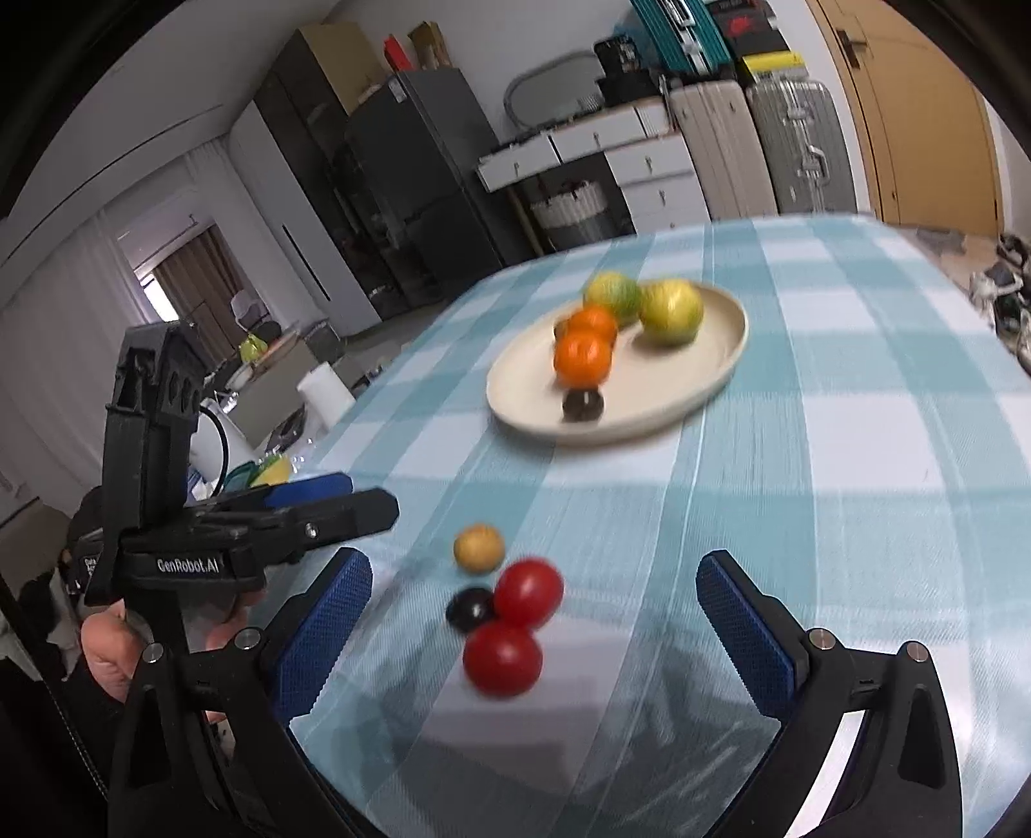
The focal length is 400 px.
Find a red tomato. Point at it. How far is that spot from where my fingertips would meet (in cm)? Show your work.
Where the fingertips would meet: at (537, 556), depth ≈ 12.9 cm
Red tomato: at (528, 592), depth ≈ 15.5 cm
Ahead = object depth − fingertip depth = 15.5 − 12.9 = 2.6 cm
Right of the fingertips ≈ -0.4 cm
Down from the fingertips ≈ 2.3 cm
Total distance = √(ahead² + right² + down²) = √(2.6² + (-0.4)² + 2.3²) = 3.5 cm
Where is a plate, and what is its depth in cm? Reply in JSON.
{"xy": [656, 385], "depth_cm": 25.3}
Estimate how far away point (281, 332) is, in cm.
174.3
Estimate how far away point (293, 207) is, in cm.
222.1
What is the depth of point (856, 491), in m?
0.140
